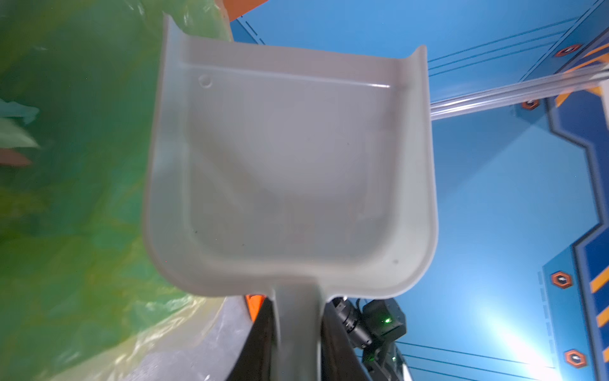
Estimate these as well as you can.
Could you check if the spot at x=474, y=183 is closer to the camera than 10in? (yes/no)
No.
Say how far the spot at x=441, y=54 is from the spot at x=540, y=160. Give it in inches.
18.2
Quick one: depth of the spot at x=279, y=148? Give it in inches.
3.7
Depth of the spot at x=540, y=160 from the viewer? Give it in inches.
25.1
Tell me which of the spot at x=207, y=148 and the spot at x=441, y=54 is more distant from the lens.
spot at x=441, y=54
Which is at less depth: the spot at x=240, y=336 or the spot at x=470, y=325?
spot at x=240, y=336
